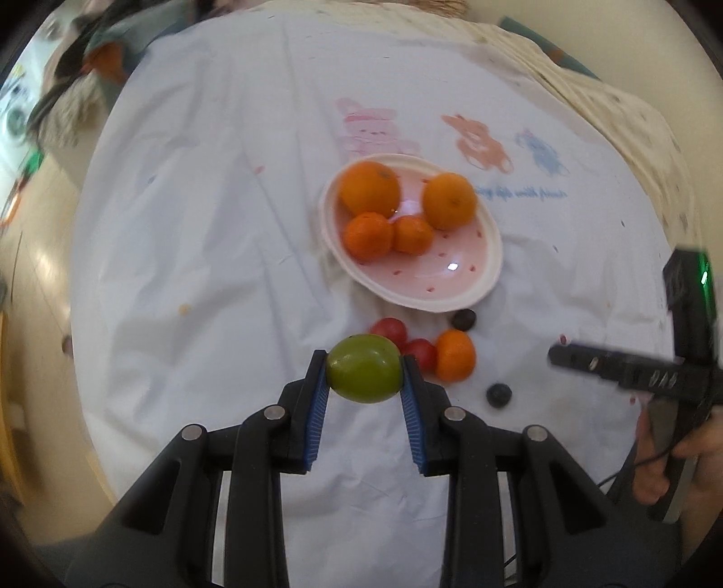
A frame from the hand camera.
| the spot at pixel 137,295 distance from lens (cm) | 17.9 |
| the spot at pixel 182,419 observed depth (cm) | 15.7 |
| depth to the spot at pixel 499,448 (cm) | 6.4 |
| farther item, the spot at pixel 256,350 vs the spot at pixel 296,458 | spot at pixel 256,350 |
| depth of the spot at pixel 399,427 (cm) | 20.0 |
